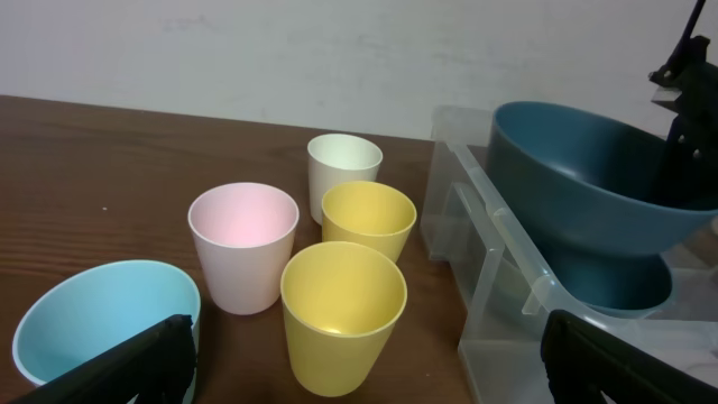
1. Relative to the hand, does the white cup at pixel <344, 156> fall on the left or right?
Left, as far as I can tell.
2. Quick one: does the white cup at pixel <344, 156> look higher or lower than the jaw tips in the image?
The white cup at pixel <344, 156> is higher in the image.
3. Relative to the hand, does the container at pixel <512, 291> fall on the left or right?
Right, as far as I can tell.
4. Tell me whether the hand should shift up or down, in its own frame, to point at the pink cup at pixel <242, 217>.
To aim directly at the pink cup at pixel <242, 217>, the end effector must shift, in its own frame, down.
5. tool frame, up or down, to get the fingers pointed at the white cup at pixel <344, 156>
Shift down.
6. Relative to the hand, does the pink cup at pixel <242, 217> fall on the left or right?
Left, as far as I can tell.
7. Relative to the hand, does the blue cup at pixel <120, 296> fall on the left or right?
Left, as far as I can tell.
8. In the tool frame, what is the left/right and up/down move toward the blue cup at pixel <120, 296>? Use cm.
To center the blue cup at pixel <120, 296> on the tool axis, the gripper moves 13.9 cm to the left and 6.8 cm down.
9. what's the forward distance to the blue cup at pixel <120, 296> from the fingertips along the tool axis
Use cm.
9.2 cm from the fingertips.
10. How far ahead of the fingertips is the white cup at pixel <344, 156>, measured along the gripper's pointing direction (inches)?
11.9 in more.
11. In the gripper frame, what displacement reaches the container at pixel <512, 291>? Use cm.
It's 8.4 cm to the right, 6.0 cm down and 8.8 cm forward in the gripper's frame.
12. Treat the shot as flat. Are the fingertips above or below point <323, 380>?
In the shot, the fingertips are above point <323, 380>.
